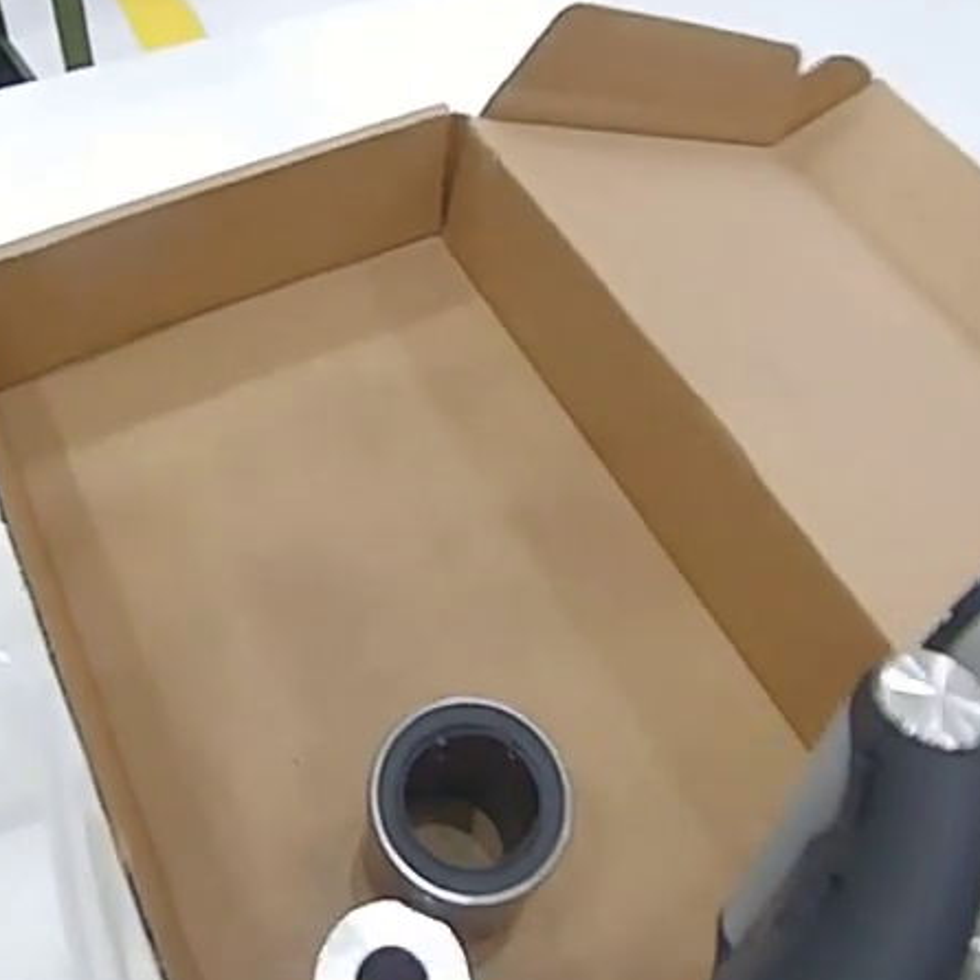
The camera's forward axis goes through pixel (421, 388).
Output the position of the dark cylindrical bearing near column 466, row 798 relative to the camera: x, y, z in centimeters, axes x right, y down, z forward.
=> (2.1, 11.6, 29.4)
